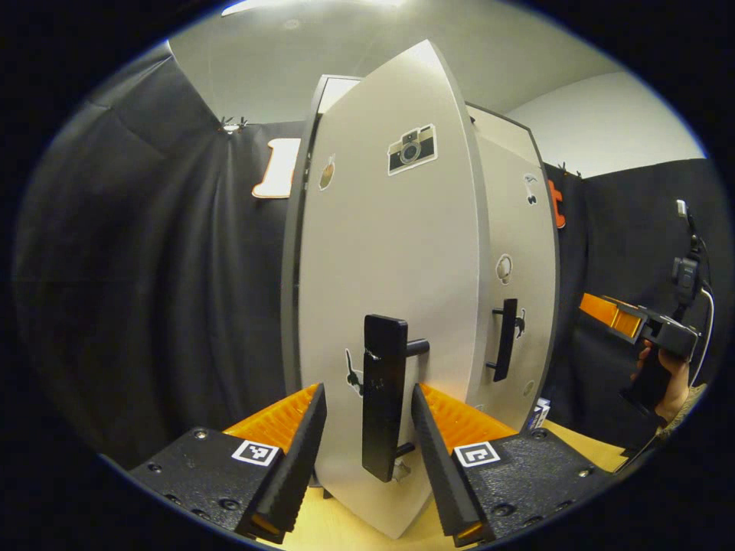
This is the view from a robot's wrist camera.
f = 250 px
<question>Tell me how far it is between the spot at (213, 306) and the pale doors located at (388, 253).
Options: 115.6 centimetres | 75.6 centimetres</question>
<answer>75.6 centimetres</answer>
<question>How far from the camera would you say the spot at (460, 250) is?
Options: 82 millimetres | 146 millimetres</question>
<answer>146 millimetres</answer>
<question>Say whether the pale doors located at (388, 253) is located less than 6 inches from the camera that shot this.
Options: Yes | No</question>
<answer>No</answer>
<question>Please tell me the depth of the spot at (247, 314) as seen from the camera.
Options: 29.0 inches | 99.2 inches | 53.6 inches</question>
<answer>29.0 inches</answer>
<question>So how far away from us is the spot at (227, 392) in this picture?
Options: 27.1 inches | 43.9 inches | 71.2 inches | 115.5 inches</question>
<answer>27.1 inches</answer>
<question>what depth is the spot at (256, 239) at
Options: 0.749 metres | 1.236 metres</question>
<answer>0.749 metres</answer>
